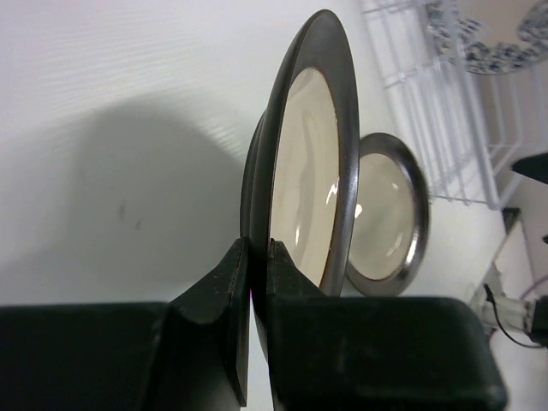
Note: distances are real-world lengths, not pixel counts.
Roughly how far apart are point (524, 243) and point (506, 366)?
1.053ft

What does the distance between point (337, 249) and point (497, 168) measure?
2.425 ft

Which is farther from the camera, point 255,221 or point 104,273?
point 104,273

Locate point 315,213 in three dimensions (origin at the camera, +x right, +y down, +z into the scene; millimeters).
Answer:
(28, 6, 244)

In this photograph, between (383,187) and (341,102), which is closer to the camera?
(341,102)

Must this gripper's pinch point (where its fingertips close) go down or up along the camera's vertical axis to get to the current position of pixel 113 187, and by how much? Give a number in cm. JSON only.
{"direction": "up", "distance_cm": 3.3}

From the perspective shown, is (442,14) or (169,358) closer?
(169,358)

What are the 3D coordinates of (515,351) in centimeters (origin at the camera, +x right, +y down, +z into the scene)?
(59.0, 36.2, 82.5)

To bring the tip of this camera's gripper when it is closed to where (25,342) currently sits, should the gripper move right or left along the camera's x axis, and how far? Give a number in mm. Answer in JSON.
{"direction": "left", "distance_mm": 17}

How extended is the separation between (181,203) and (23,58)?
0.492ft

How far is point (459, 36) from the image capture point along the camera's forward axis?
1.853 feet

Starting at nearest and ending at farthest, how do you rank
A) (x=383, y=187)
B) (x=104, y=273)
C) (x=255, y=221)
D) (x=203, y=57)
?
(x=255, y=221), (x=104, y=273), (x=203, y=57), (x=383, y=187)

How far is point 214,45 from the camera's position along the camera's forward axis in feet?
1.060

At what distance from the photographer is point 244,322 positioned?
0.309ft

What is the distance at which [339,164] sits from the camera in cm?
27.1

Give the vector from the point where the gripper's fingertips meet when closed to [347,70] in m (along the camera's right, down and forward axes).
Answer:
(0.055, -0.112, 0.081)

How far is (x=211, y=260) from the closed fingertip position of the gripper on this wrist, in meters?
0.177

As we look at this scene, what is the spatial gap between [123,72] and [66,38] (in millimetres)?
43

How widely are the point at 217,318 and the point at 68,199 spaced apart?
23.0 centimetres

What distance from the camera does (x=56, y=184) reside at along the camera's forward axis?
239mm

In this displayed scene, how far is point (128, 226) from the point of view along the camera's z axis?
26.8cm

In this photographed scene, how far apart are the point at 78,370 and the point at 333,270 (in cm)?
24.0

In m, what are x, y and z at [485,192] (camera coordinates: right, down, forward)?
(0.463, -0.031, 0.741)

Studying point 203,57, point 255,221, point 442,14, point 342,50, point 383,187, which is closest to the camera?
point 255,221

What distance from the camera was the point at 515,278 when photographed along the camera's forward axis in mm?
846

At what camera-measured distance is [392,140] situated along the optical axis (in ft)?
1.525

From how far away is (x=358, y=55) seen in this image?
0.465 metres
